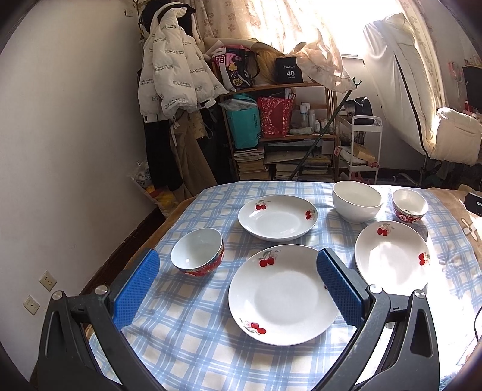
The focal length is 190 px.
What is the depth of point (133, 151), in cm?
108.6
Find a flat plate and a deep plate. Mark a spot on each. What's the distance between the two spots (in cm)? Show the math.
Flat plate: at (283, 295), depth ≈ 27.9 cm
Deep plate: at (277, 217), depth ≈ 45.7 cm
Offset across the image ≈ 11.8 cm
Depth offset = 45.7 − 27.9 = 17.8 cm
Distance = √(offset across the image² + depth offset²) = √(11.8² + 17.8²) = 21.4 cm
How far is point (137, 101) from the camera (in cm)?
105.2
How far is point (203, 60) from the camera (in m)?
0.851
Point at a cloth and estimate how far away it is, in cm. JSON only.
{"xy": [193, 331], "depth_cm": 23.5}
